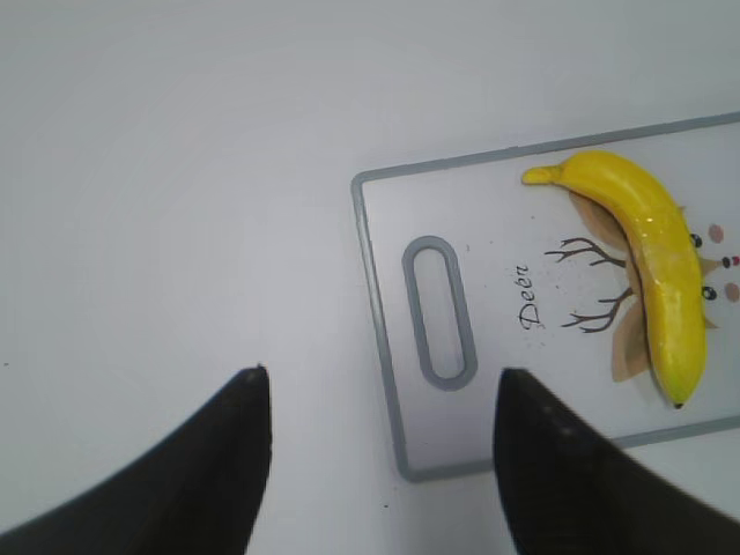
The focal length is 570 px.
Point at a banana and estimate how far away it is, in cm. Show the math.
Location: (602, 176)
Edge pixels: (574, 154), (705, 350)
Apparent span = √((705 − 574)² + (350 − 154)²) = 236 px
Real span ≈ 15.8 cm
Depth = focal length × real span / apparent span = 570 × 15.8 / 236 = 38.2 cm
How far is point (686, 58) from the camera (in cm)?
44.7
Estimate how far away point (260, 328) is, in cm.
41.5
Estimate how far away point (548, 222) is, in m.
0.422
